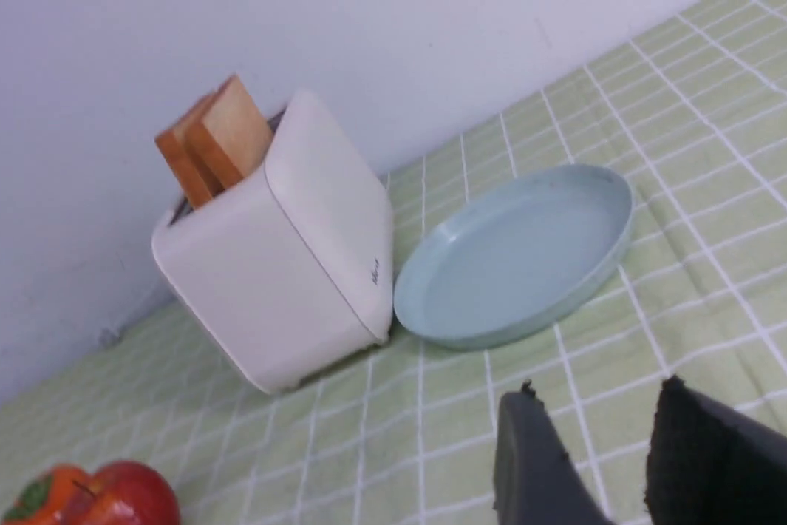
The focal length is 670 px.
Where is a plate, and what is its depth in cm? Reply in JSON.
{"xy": [512, 263], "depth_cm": 50.8}
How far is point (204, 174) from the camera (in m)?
0.480
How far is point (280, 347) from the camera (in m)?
0.510
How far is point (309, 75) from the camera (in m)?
0.771
